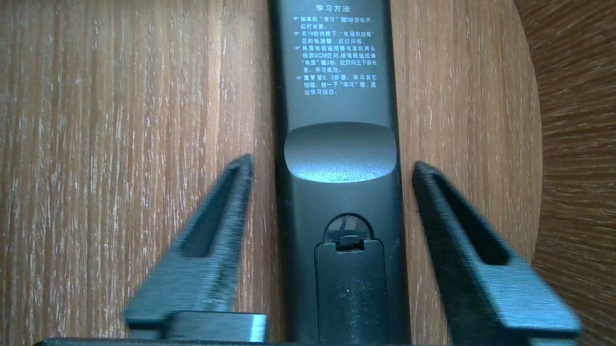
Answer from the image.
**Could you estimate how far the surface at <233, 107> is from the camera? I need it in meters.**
0.129m

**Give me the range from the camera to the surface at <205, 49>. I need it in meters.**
0.130m

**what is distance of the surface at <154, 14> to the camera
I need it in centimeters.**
12.8cm

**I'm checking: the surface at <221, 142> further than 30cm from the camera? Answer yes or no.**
no

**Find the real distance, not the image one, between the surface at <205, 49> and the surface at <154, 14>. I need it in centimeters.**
2.4cm

